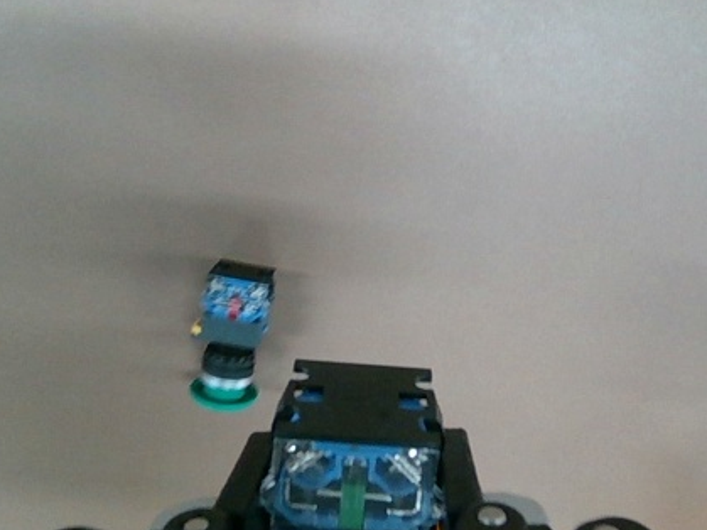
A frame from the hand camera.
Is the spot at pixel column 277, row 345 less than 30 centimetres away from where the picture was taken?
Nope
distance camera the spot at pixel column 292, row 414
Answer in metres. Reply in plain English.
In camera coordinates, the spot at pixel column 292, row 414 has a depth of 0.144 metres.
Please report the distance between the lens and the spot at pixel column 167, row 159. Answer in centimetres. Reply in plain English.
Measured from the camera, the spot at pixel column 167, row 159 is 36.3 centimetres away.
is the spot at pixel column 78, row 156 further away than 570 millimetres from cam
Nope
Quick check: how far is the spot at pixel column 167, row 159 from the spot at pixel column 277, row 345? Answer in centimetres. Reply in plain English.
The straight-line distance between the spot at pixel column 167, row 159 and the spot at pixel column 277, row 345 is 12.4 centimetres.
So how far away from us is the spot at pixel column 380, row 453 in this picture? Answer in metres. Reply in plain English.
The spot at pixel column 380, row 453 appears at a camera distance of 0.133 metres.
